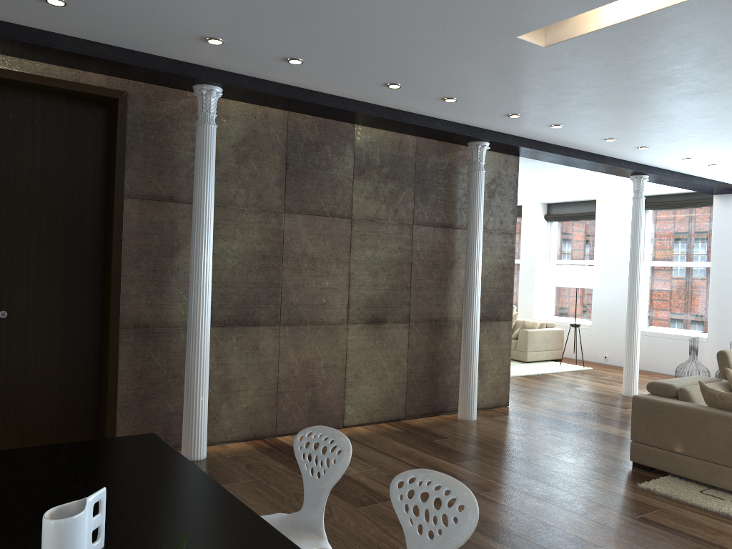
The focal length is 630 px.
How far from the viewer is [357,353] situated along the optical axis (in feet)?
20.1

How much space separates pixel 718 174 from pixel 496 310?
398cm

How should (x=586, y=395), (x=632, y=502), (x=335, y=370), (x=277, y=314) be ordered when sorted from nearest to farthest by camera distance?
(x=632, y=502), (x=277, y=314), (x=335, y=370), (x=586, y=395)

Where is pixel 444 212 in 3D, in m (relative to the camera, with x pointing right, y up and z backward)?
(0.83, 0.65, -6.71)

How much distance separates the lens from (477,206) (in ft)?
21.6

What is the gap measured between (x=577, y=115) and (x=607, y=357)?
263 inches

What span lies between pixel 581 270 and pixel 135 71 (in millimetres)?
7959

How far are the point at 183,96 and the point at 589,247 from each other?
9074mm

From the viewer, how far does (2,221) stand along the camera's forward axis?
459 cm

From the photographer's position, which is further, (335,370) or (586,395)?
(586,395)

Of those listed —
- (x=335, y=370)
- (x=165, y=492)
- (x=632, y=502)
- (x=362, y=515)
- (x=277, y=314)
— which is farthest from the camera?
(x=335, y=370)

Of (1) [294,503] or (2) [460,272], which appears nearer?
(1) [294,503]

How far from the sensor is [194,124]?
5.14 meters

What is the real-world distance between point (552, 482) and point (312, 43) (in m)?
3.57

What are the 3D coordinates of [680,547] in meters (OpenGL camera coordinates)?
(1.81, -1.57, -3.65)

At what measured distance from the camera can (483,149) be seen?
6590 mm

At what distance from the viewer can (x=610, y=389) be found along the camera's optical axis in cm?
874

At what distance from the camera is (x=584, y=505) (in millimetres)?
4275

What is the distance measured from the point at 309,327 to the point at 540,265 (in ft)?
26.4

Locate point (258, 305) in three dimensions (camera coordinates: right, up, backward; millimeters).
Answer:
(-936, -270, -5513)

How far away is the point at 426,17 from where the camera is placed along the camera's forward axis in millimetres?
3658

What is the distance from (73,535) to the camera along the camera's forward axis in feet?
5.11
